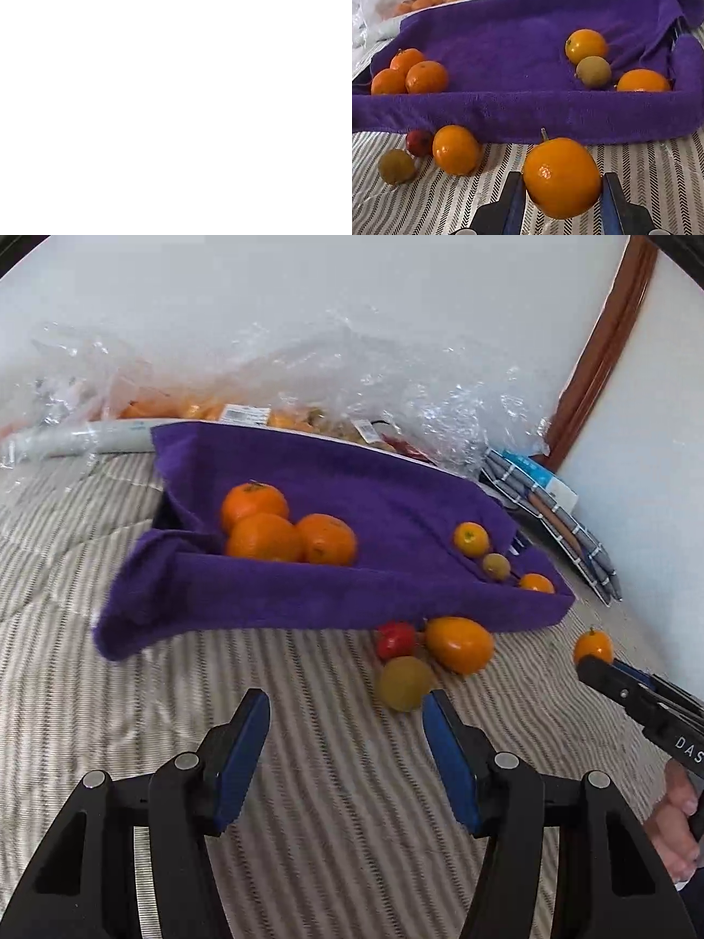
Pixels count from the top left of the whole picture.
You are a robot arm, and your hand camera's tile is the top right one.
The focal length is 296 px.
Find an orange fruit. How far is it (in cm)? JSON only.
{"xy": [561, 177], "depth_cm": 10.6}
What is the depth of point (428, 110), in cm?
20.7
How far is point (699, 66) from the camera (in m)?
0.18
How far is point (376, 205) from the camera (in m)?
0.18
